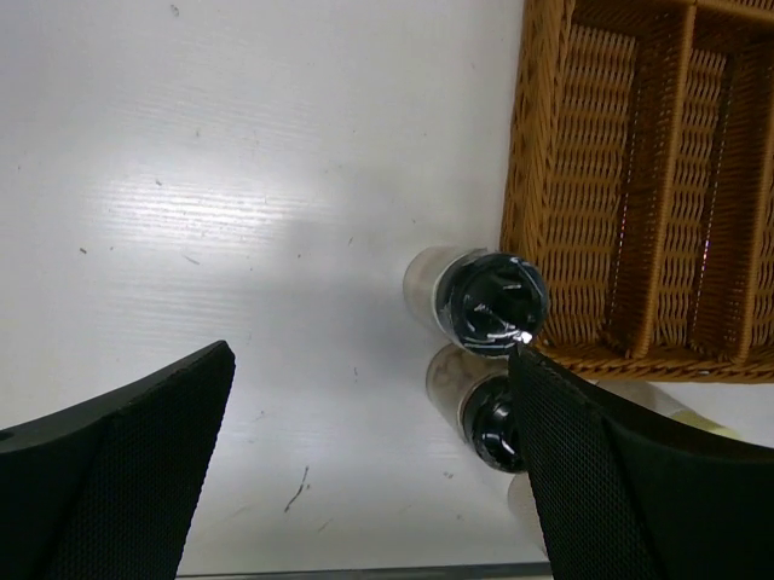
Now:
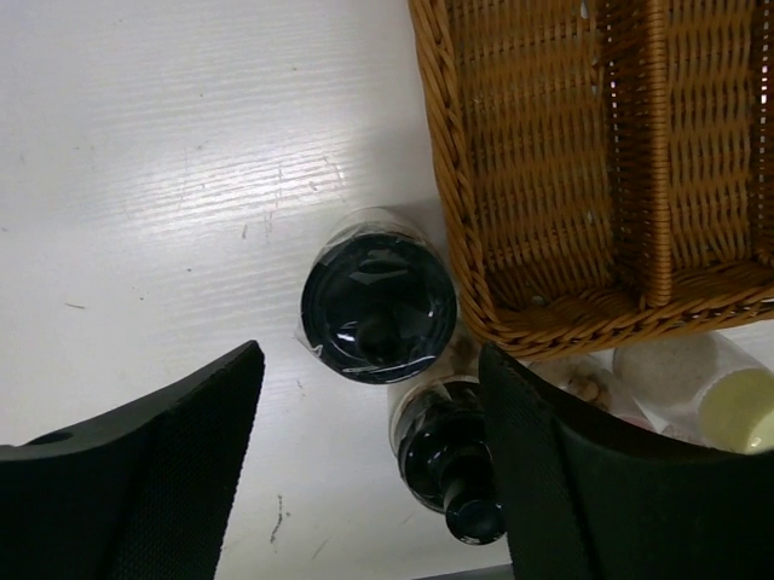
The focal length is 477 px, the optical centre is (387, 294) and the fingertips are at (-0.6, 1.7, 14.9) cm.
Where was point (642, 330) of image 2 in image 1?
[626, 372]
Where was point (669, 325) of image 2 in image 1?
[642, 372]
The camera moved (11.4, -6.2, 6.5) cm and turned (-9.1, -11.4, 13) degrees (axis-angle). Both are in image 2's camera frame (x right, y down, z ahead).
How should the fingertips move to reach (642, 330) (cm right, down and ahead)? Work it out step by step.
Same point in image 1: (626, 372)
Lens distortion: small
Without the rotation = (626, 372) rotated by (9.1, 11.4, -13) degrees = (762, 227)
Parallax in x = 762 - 642 = 120 px
Pixels from centre = 762 - 387 = 375 px
Depth = (focal length * move right - pixels from centre * move ahead) / parallax = (477 * 11.4 - 375 * 6.5) / 120 = (5437.8 - 2437.5) / 120 = 3000.3 / 120 = 25.0 cm
Right of the camera = (x - centre x) * depth / focal length = (642 - 387) * 25.0 / 477 = 13.4 cm
Down from the camera = (y - centre y) * depth / focal length = (330 - 294) * 25.0 / 477 = 1.9 cm
Offset = (right, down, depth) - fingertips = (13.4, 1.9, 25.0) - (-0.6, 1.7, 14.9) = (14.0, 0.2, 10.1) cm
Between the fingers? no
